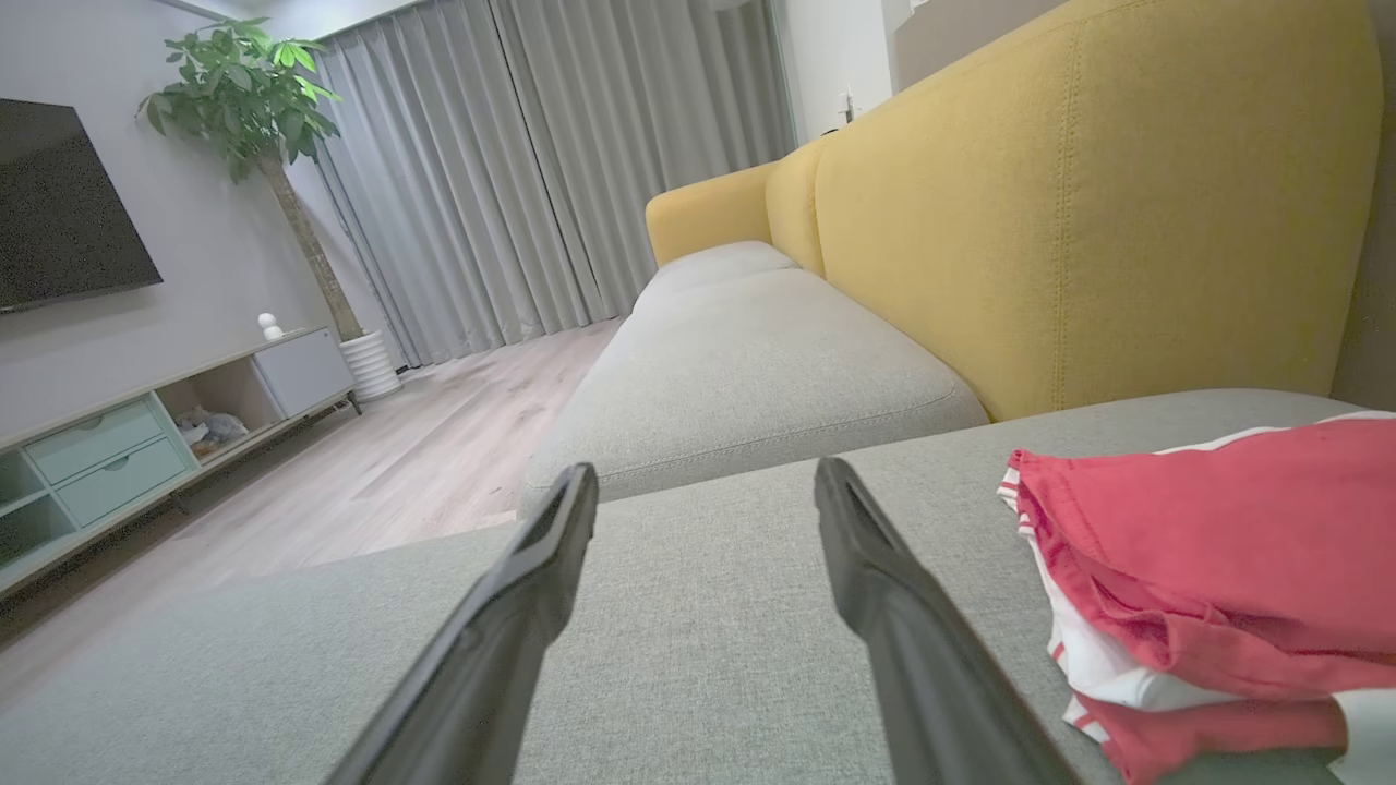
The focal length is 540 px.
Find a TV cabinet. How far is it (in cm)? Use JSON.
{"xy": [132, 436], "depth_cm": 173.4}
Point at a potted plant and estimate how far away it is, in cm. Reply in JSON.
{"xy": [263, 97], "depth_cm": 249.2}
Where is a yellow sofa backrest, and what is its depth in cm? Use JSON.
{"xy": [1069, 206], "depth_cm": 45.4}
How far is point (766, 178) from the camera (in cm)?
259.1
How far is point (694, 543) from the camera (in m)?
0.346
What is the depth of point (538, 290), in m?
3.703
